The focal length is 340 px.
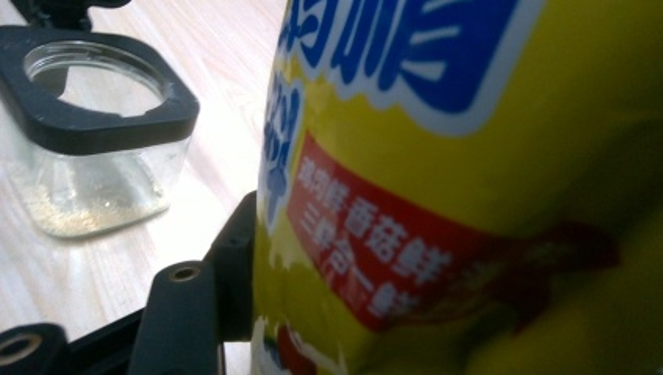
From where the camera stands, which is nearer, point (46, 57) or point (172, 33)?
point (46, 57)

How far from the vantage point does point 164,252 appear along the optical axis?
0.20 m

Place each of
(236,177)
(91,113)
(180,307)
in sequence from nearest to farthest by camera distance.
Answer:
(180,307), (91,113), (236,177)

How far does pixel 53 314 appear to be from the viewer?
158 mm

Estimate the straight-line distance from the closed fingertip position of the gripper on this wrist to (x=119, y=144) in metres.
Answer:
0.11

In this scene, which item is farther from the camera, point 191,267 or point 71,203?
point 71,203

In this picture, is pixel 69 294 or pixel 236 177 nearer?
pixel 69 294

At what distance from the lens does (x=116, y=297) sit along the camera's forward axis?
0.574ft

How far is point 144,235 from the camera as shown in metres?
0.20

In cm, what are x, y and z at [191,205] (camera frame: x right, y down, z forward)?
(-9.6, 1.3, 23.4)

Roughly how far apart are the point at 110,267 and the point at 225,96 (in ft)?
0.68

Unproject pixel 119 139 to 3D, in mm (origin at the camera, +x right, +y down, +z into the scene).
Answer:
(-91, -20, 146)

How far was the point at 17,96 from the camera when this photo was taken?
13.1 cm

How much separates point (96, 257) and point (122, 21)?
0.893ft

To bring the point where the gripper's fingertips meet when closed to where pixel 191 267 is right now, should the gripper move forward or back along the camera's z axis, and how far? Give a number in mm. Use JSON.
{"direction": "back", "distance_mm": 33}

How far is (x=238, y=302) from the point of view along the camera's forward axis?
81 mm

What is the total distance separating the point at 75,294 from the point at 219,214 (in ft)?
0.31

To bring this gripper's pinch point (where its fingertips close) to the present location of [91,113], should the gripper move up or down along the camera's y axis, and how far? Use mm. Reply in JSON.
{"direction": "up", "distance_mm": 37}

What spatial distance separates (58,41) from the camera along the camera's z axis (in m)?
0.16

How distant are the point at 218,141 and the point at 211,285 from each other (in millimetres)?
236

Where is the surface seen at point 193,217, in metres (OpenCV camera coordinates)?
(-0.093, 0.021, 0.228)

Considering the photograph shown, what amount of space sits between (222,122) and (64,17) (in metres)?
0.14

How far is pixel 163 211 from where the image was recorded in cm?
22.1

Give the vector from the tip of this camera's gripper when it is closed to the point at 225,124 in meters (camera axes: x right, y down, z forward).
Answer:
(-0.105, -0.064, 0.198)

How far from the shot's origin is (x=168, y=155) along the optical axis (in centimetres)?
17.6

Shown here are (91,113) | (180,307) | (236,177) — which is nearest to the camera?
(180,307)

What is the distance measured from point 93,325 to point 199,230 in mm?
78
